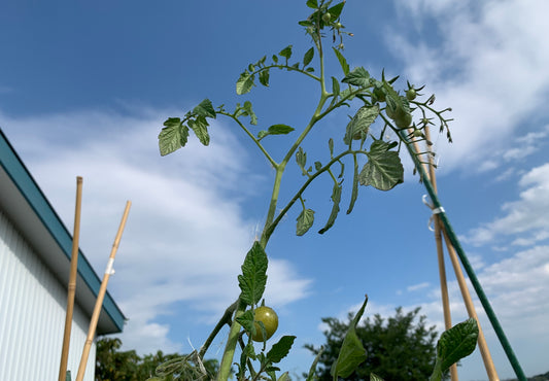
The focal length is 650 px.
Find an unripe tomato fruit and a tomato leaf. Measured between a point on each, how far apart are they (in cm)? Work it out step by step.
Unripe tomato fruit: pixel (267, 321), depth ~ 54.5 cm
Tomato leaf: pixel (253, 275), depth ~ 53.2 cm
Gap in the image plane ~ 4.2 cm
Depth gap = 54.5 - 53.2 = 1.3 cm
Straight-line distance = sqrt(gap in the image plane**2 + depth gap**2) = sqrt(4.2**2 + 1.3**2) = 4.4 cm
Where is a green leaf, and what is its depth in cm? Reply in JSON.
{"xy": [350, 349], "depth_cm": 49.2}
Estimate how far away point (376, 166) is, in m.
0.569
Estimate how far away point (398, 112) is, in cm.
61.7
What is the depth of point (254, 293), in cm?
53.8
